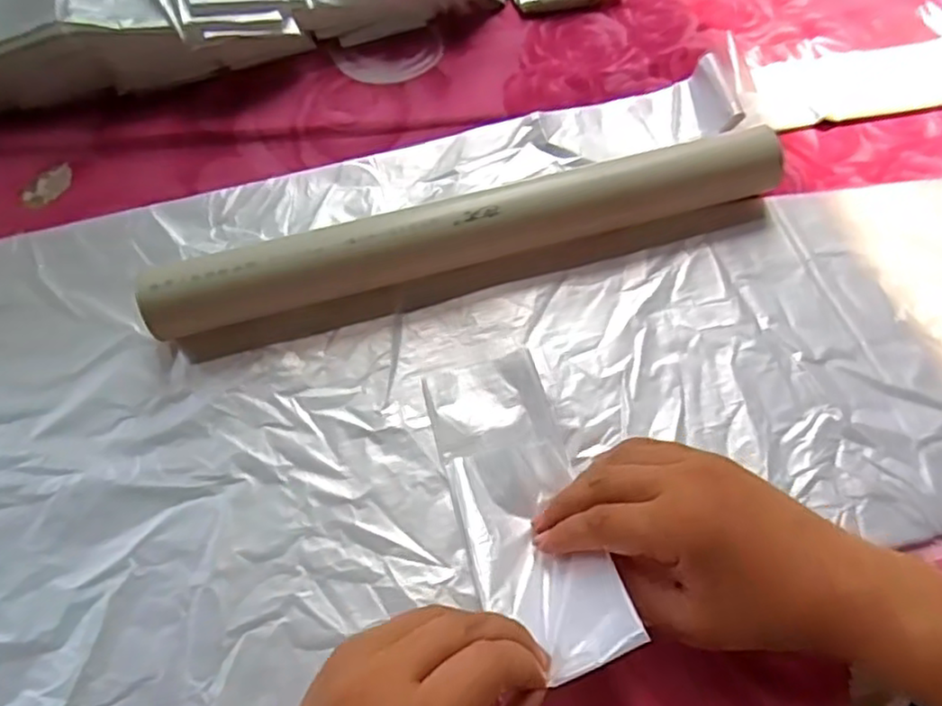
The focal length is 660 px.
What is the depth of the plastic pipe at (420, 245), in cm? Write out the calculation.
Endpoints: (141, 309), (780, 150)
Actual size: about 36.4 cm
Size in the image = sqrt((780 - 141)^2 + (309 - 150)^2) = 658 px
Distance = focal length * actual size / size in the image = 660 * 36.4 / 658 = 36.5 cm
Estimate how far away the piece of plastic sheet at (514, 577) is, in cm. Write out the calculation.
Endpoints: (459, 369), (587, 673)
Actual size: about 15.6 cm
Size in the image = sqrt((587 - 459)^2 + (673 - 369)^2) = 330 px
Distance = focal length * actual size / size in the image = 660 * 15.6 / 330 = 31.2 cm
